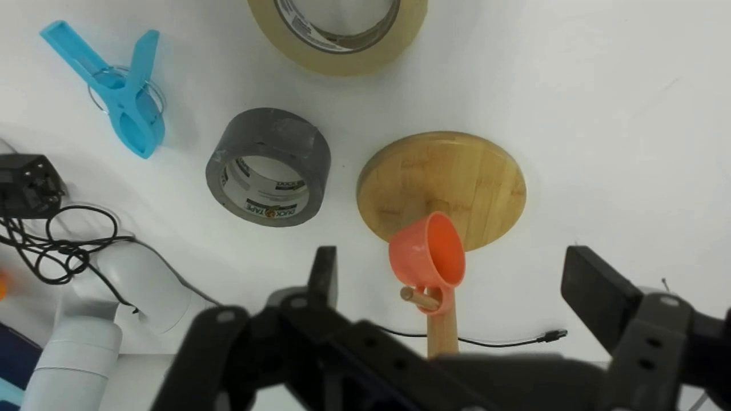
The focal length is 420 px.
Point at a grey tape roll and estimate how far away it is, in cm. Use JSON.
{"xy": [272, 200], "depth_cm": 40.0}
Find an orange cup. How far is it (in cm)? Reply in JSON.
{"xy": [425, 246], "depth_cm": 29.5}
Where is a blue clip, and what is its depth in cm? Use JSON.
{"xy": [135, 116], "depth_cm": 34.7}
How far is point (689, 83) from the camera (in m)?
0.312
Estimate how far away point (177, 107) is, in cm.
36.6
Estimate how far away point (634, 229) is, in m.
0.427
